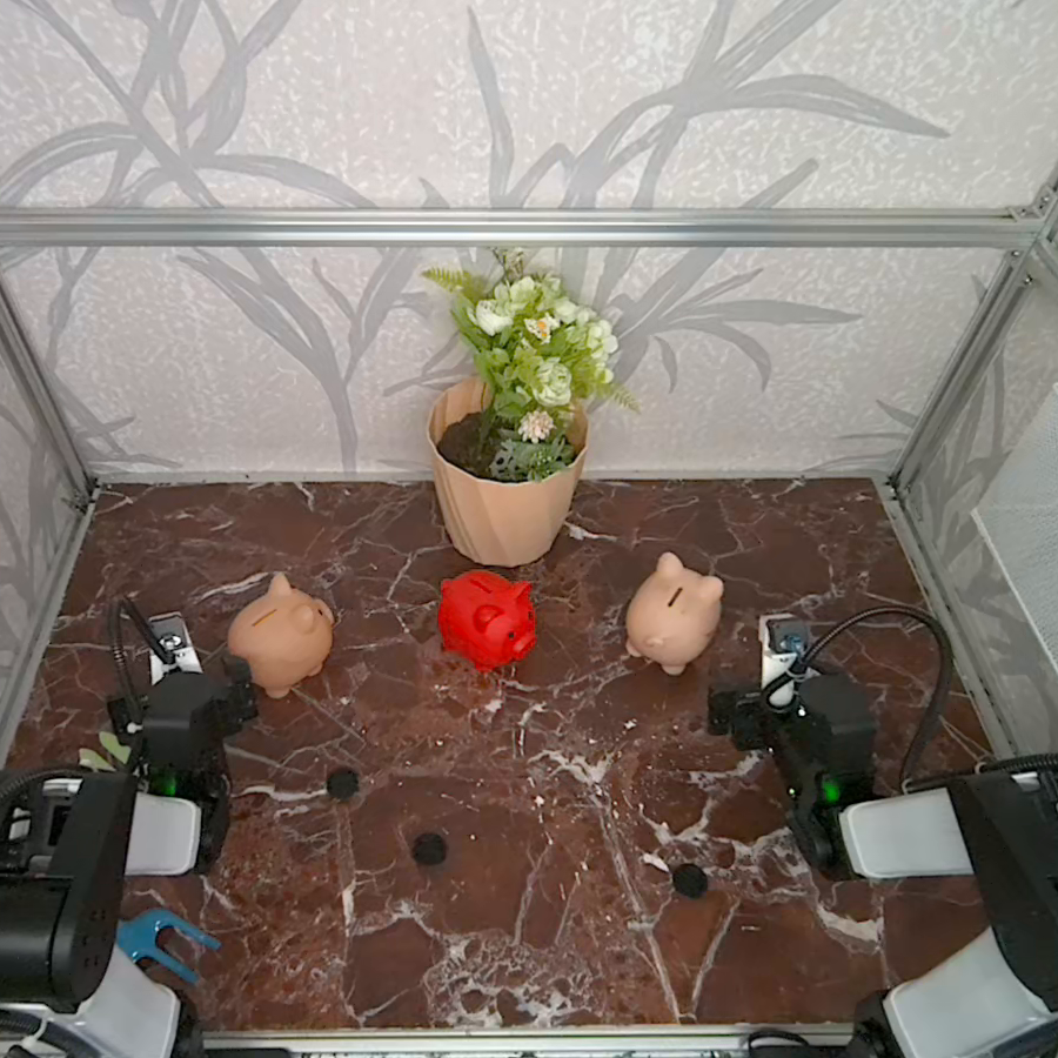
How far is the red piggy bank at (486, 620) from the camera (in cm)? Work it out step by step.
Physical size ≈ 11.1 cm
Endpoints: (436, 620), (535, 620)
Apparent size = 535 - 436 = 99 px
Focal length ≈ 870 px
Depth = focal length * physical size / apparent size = 870 * 11.1 / 99 = 97.5 cm
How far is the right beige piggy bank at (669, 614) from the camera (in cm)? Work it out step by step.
Physical size ≈ 10.1 cm
Endpoints: (630, 591), (708, 636)
Apparent size = sqrt((708 - 630)^2 + (636 - 591)^2) = 90 px
Depth = focal length * physical size / apparent size = 870 * 10.1 / 90 = 97.6 cm
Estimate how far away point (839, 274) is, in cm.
103.7
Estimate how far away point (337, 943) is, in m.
0.84
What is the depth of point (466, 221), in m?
0.97
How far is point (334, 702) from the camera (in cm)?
100.5
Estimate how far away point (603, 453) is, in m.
1.24
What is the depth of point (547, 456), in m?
1.00
